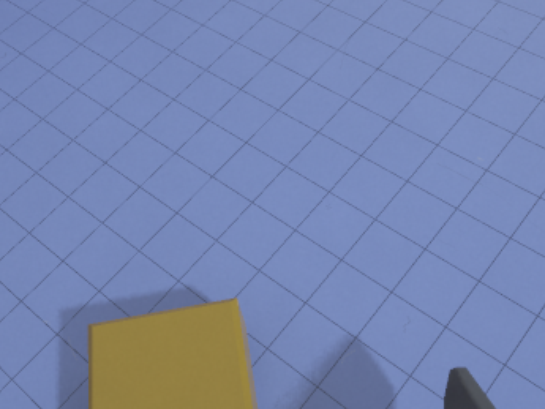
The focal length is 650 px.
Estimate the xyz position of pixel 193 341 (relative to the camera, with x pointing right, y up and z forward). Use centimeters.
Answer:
(-1.6, -2.9, 13.3)

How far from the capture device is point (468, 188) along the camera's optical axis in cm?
16.8

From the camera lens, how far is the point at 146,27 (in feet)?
0.70

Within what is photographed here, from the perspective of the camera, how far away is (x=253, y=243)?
16.5 centimetres

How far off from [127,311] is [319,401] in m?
0.05

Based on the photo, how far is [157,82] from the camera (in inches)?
7.83

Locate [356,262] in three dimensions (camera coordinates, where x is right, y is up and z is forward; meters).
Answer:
(0.020, -0.014, 0.159)

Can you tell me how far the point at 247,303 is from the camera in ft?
0.51

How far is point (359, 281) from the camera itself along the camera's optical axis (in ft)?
0.51

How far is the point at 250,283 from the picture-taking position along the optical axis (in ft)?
0.52

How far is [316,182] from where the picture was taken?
0.568 feet

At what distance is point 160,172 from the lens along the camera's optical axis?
180 mm

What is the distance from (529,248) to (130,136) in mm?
112

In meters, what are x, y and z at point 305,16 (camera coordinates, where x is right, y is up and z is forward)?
(0.010, 0.060, 0.208)
